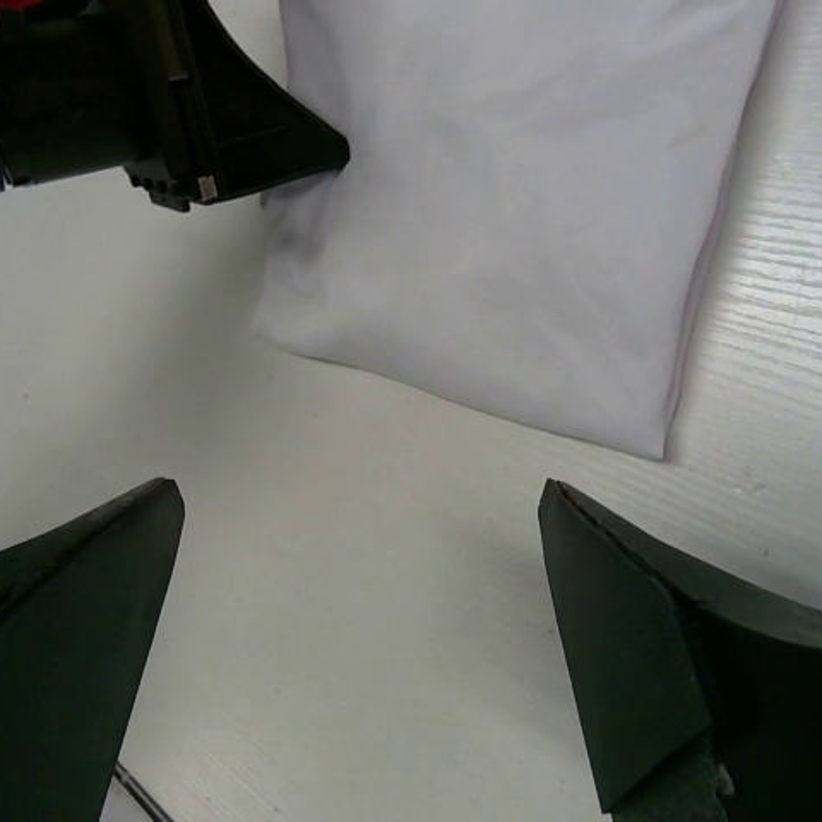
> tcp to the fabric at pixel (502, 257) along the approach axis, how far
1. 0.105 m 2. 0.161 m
2. 0.161 m
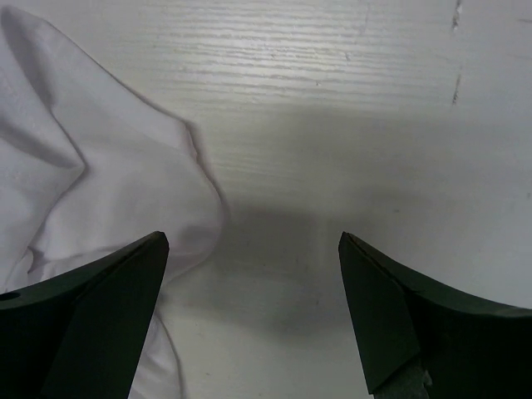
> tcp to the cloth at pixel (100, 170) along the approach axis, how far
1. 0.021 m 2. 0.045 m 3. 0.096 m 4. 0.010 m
2. 0.045 m
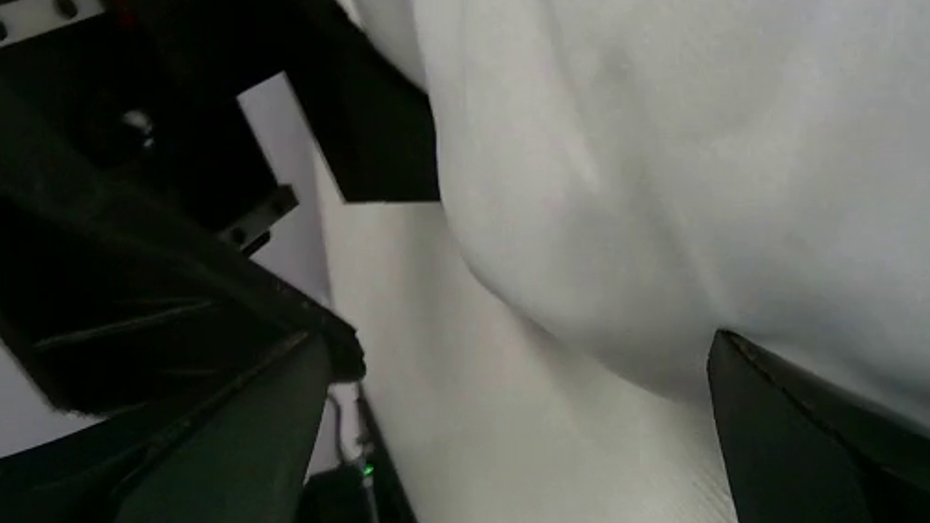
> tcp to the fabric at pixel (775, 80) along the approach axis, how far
0.020 m
